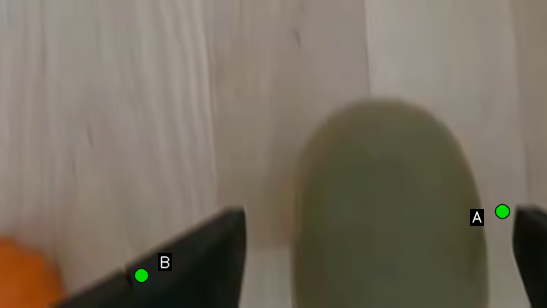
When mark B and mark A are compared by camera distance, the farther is mark A.
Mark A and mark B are 4.5 inches apart.
